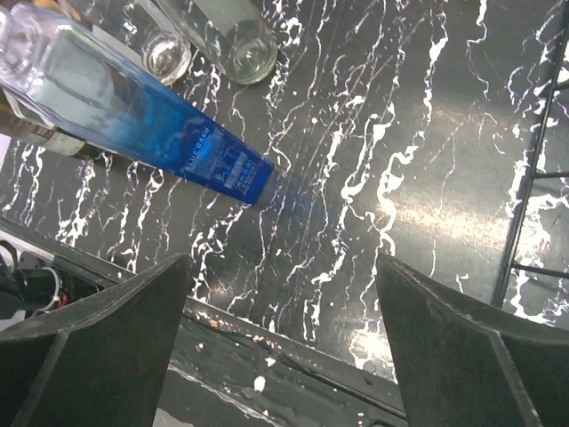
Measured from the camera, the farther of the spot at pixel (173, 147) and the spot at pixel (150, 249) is the spot at pixel (150, 249).
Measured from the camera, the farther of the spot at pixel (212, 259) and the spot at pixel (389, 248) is the spot at pixel (212, 259).
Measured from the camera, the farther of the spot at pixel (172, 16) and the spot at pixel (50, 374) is the spot at pixel (172, 16).
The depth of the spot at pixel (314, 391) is 37.6 cm.
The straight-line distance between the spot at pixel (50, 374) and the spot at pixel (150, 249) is 45.3 cm.
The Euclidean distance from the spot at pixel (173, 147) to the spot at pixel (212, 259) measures 20.9 cm.
